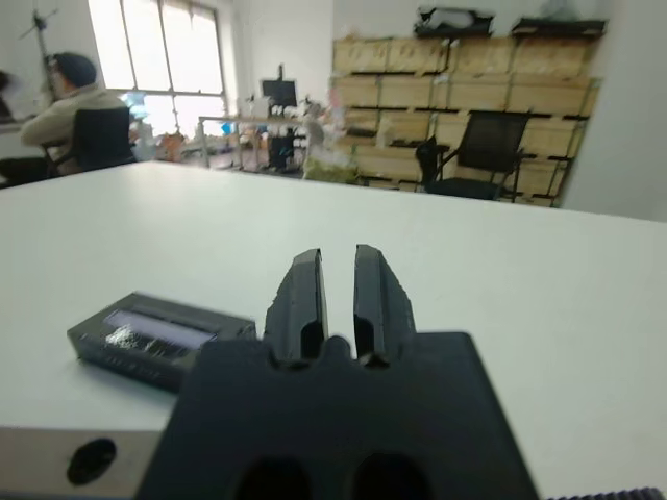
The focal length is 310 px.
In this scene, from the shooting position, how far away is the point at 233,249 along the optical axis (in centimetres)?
38.2

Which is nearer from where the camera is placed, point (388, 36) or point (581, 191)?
point (581, 191)

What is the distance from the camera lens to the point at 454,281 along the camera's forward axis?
323mm

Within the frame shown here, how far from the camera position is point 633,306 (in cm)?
28.7

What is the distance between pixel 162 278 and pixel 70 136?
201.8 cm

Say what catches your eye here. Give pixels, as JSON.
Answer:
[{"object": "windows", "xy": [156, 46]}]

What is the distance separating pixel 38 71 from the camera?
2637mm

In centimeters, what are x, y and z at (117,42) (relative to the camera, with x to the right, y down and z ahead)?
(-246.9, -245.1, 327.2)

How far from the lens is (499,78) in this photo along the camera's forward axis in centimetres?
225.2

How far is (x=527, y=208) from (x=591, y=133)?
7.055 feet

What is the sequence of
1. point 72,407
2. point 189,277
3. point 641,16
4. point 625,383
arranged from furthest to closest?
point 641,16
point 189,277
point 625,383
point 72,407

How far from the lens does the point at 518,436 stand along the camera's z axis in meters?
0.167

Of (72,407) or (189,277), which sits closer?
(72,407)

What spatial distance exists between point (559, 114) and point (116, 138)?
2.910m

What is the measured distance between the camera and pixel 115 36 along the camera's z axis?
3.239 m

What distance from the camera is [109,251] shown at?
14.50 inches

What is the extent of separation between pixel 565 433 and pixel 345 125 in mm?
3212

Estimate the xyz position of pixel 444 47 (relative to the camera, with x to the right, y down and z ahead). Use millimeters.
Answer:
(792, -1741, 2432)
